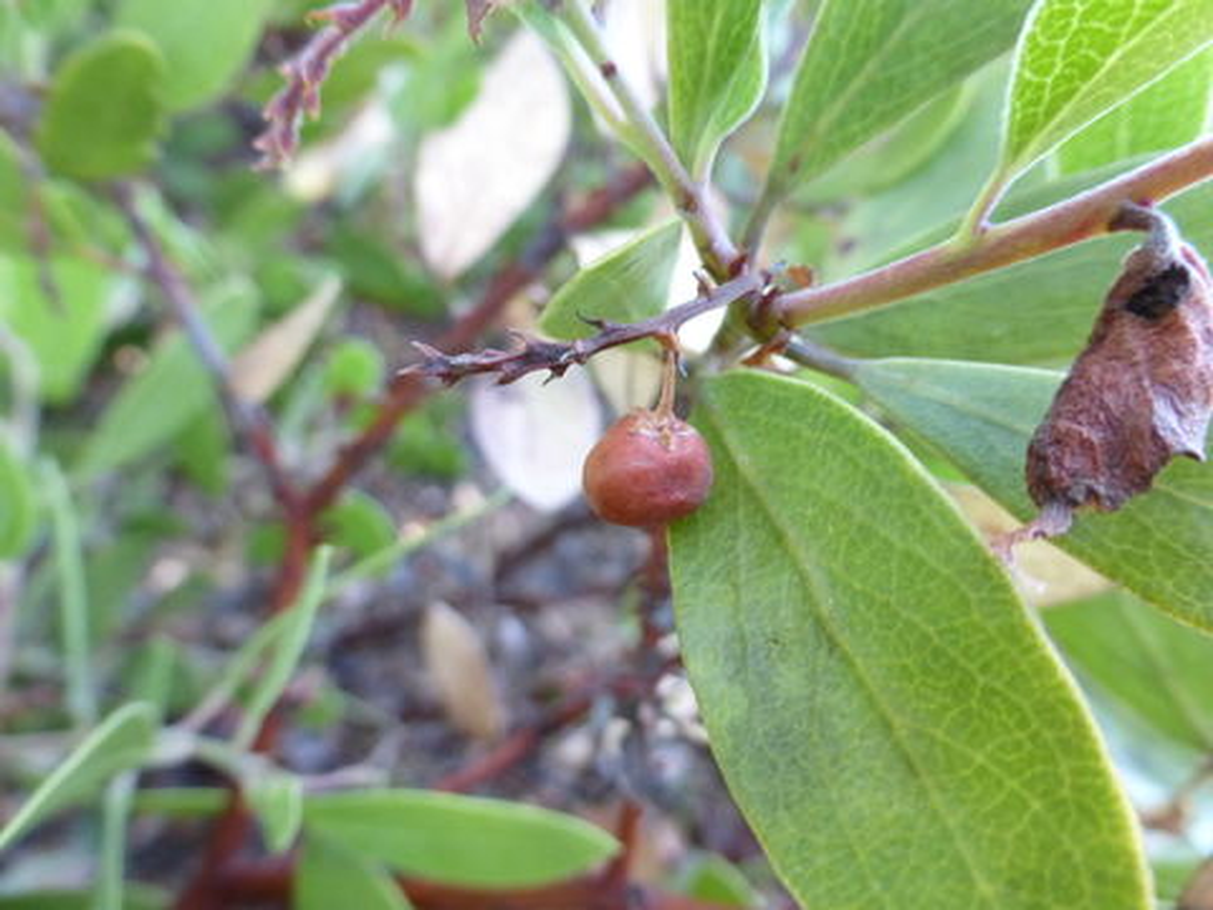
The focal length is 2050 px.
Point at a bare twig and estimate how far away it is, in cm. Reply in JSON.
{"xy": [579, 347], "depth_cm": 12.5}
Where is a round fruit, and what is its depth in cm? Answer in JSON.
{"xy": [648, 471], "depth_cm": 13.5}
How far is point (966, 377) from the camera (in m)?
0.143
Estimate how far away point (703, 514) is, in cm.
14.1
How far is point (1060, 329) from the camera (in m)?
0.156
